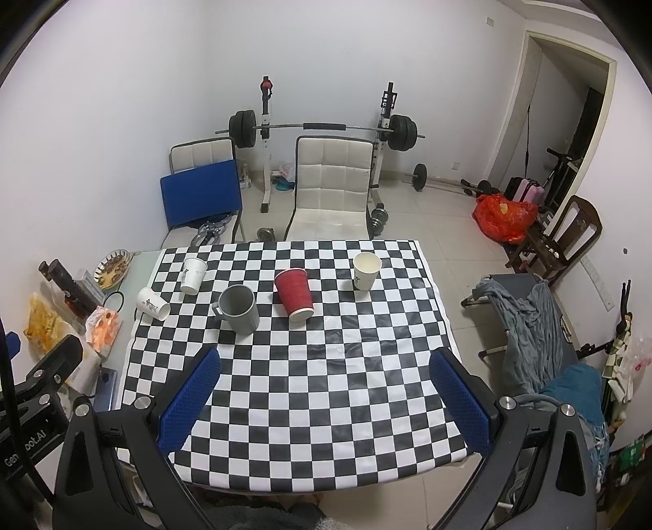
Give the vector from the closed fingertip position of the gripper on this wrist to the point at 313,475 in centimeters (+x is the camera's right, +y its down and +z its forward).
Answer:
(-2.1, 36.8, 26.5)

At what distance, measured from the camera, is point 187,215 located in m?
1.26

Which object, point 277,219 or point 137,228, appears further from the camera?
point 277,219

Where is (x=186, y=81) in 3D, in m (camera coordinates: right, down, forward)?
(-0.911, -1.296, 1.094)

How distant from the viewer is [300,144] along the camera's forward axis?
1.15 meters

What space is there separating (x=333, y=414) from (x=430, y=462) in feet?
0.84

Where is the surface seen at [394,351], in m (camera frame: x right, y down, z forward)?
(0.173, 0.183, 0.585)

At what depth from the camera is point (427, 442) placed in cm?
44.0

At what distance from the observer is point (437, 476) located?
89.3 centimetres

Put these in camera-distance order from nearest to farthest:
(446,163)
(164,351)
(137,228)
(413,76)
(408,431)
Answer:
1. (408,431)
2. (164,351)
3. (137,228)
4. (413,76)
5. (446,163)

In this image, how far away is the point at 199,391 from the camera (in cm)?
9.1

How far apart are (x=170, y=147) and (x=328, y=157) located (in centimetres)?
94.7

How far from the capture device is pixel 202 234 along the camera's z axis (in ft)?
4.07

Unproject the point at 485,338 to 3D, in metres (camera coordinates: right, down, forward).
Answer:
(1.085, 0.411, 1.402)

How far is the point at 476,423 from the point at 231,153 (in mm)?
1481

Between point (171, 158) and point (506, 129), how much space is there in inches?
127.14

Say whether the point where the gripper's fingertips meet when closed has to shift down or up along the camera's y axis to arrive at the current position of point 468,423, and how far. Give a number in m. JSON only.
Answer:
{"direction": "down", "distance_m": 0.018}

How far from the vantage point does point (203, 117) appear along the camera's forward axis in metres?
1.53

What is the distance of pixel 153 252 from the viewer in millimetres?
750

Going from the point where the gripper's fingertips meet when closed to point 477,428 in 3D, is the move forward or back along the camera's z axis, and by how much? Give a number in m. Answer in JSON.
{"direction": "back", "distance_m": 0.064}

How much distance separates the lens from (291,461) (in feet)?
1.35

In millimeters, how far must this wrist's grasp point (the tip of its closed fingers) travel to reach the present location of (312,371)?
454

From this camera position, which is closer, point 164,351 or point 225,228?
point 164,351

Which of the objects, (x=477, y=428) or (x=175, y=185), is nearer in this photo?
(x=477, y=428)

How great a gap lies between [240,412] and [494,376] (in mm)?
1509

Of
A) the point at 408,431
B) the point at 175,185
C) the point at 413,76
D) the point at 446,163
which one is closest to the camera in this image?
the point at 408,431

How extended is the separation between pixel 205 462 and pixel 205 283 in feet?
1.61
